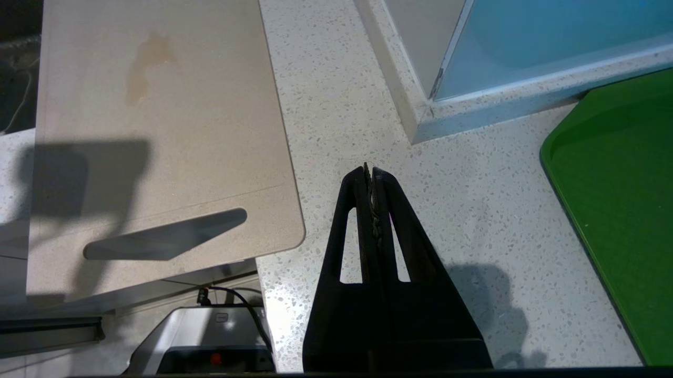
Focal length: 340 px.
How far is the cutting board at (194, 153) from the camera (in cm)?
36.1
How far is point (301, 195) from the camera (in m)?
0.321
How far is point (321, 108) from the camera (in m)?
0.352
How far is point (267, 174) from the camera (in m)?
0.329
